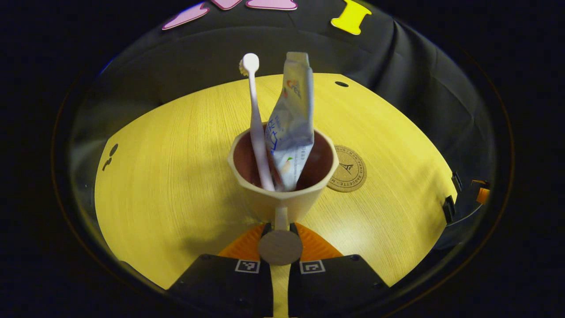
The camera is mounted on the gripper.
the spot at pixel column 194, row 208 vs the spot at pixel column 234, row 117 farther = the spot at pixel column 234, row 117
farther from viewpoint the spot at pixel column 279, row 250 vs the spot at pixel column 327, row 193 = the spot at pixel column 327, row 193
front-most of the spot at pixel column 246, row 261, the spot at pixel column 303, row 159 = the spot at pixel column 246, row 261
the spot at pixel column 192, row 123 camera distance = 9.5 inches
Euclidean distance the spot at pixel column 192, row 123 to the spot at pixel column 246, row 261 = 11.5 inches
